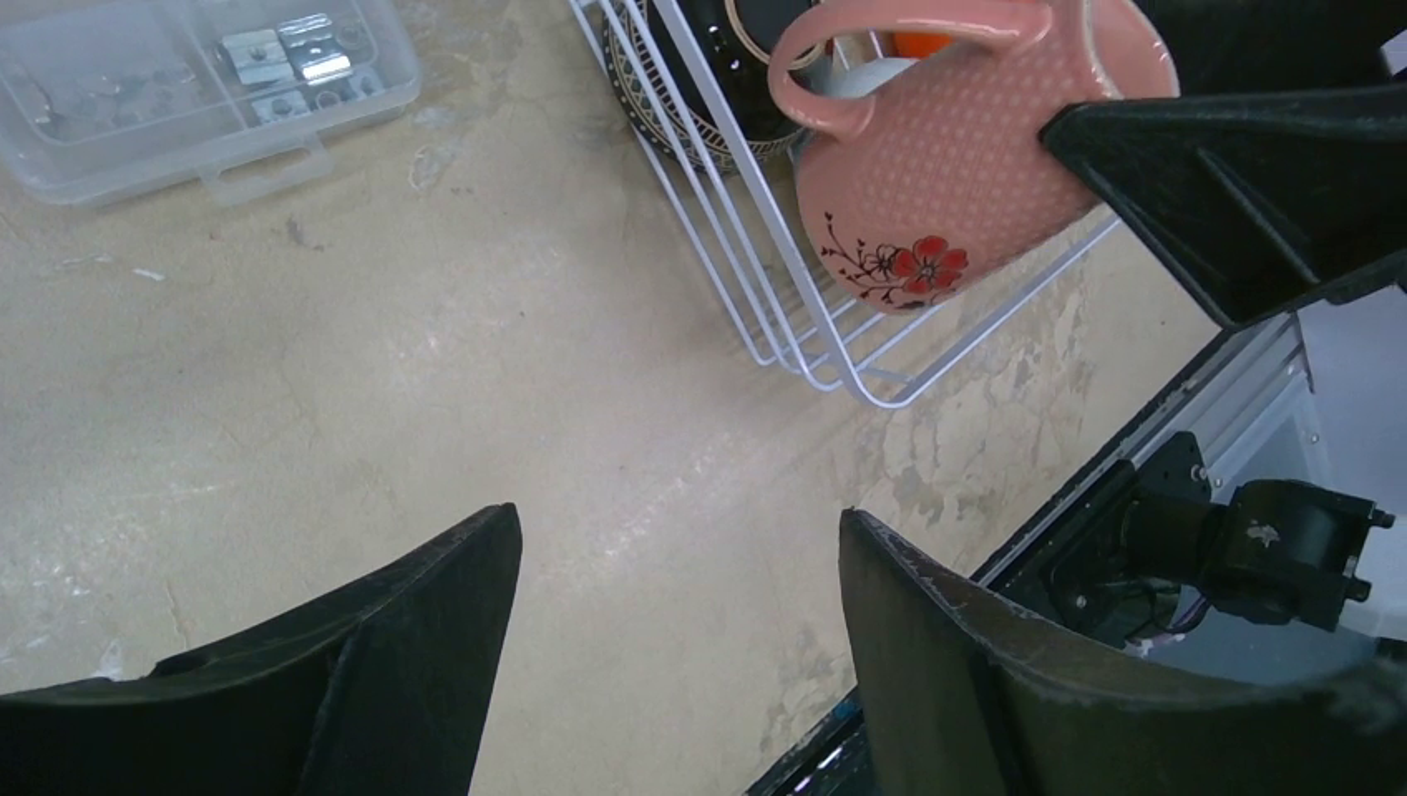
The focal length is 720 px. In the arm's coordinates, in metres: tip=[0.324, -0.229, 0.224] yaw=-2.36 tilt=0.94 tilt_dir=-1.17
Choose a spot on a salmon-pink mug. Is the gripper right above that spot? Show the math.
Salmon-pink mug: at (934, 191)
Going straight down, the gripper lands at: (493, 454)
Gap right in the picture ≈ 0.104 m
Gap up in the picture ≈ 0.092 m
Picture right, in the arm's axes = (cos(yaw), sin(yaw)) = (cos(-2.36), sin(-2.36)) = (-0.710, -0.704)
Picture up, in the arm's axes = (-sin(yaw), cos(yaw)) = (0.704, -0.710)
Move = gap right × picture right + gap up × picture up = 0.104 × (-0.710, -0.704) + 0.092 × (0.704, -0.710) = (-0.009, -0.139) m
Target = tip + move = (0.324, -0.229) + (-0.009, -0.139) = (0.315, -0.368) m
Length of the move = √((-0.009)² + (-0.139)²) = 0.139 m
Lined up (within 0.02 m)? 0.139 ≥ 0.02, so no
